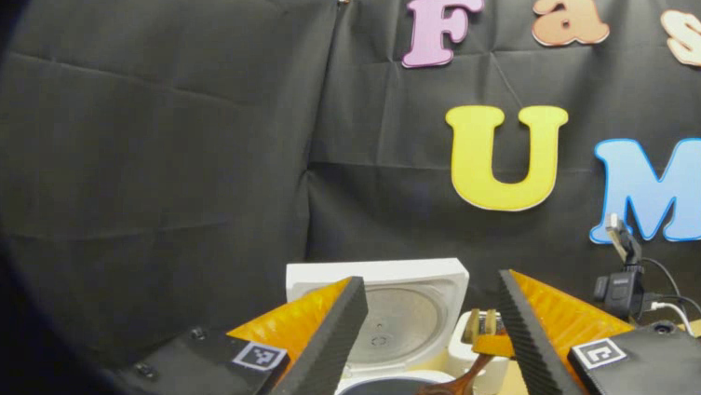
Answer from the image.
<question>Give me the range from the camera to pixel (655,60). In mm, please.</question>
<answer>About 395 millimetres.</answer>
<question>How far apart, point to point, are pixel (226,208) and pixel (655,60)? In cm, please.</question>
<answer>About 133.4 centimetres.</answer>
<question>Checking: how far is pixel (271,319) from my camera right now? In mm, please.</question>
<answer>About 117 millimetres.</answer>
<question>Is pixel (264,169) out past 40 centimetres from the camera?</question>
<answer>Yes.</answer>
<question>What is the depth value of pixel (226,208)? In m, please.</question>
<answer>About 0.822 metres.</answer>
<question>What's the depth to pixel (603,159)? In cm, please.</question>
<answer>About 53.6 centimetres.</answer>
